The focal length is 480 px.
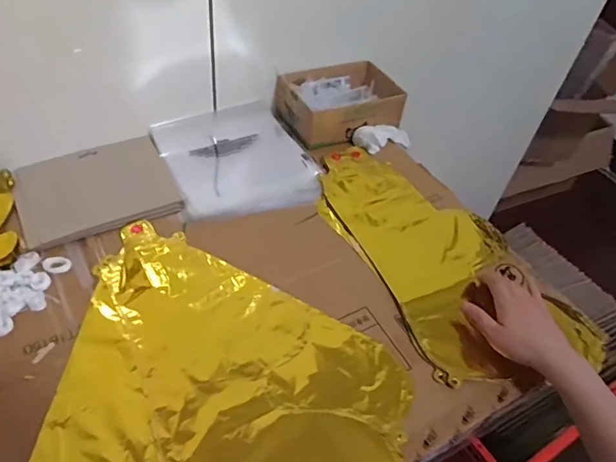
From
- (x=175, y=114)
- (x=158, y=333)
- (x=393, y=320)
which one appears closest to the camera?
(x=158, y=333)

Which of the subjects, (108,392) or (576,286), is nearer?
(108,392)

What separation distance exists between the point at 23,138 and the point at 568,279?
1.080 m

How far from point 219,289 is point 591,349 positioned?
46.9 centimetres

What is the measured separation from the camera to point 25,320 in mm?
531

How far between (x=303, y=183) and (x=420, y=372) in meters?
0.335

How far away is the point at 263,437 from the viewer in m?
0.482

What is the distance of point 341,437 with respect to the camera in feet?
1.628

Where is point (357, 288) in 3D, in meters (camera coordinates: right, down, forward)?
(0.064, 0.075, 0.636)

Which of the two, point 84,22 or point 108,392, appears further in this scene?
point 84,22

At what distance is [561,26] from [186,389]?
1.253m

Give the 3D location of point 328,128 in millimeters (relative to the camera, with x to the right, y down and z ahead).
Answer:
(34, -169, 801)

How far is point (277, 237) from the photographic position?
68.6 centimetres

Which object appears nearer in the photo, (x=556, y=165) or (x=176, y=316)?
(x=176, y=316)

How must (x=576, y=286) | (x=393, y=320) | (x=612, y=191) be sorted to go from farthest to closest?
(x=612, y=191) > (x=576, y=286) > (x=393, y=320)

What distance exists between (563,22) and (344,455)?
119.5 centimetres

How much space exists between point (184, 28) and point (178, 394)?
1.651 feet

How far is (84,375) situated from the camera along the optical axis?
0.497m

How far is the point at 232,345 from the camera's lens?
1.770ft

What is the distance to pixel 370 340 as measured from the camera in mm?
572

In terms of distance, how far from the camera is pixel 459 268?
68.3 centimetres

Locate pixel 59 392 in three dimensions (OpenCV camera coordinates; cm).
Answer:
(-25.3, 16.5, 48.4)

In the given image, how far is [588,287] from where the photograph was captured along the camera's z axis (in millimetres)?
1066
